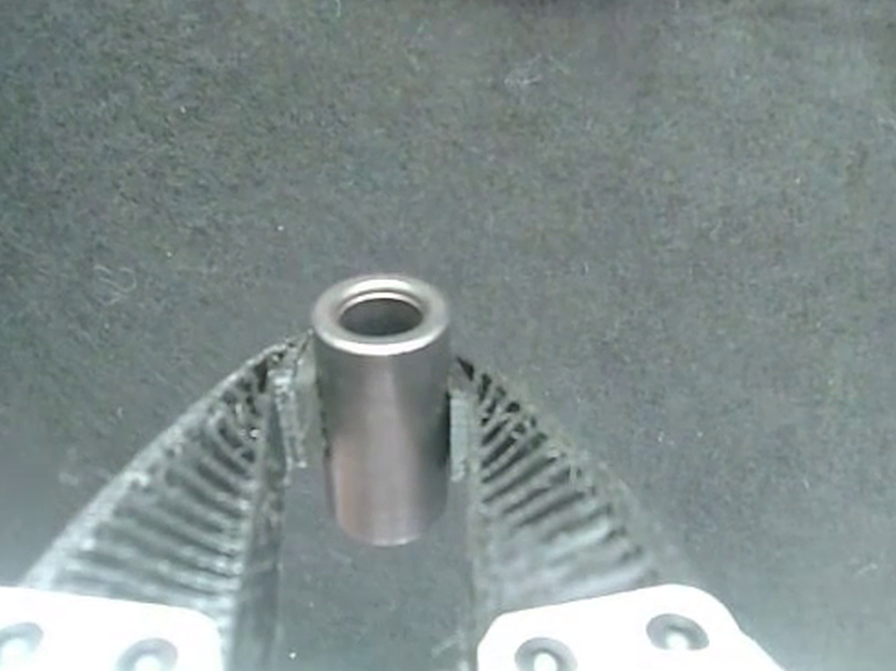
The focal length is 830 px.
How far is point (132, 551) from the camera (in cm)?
8.8
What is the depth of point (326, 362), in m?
0.116
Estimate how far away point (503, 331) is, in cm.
20.5
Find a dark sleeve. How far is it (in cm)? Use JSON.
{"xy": [381, 408], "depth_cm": 11.6}
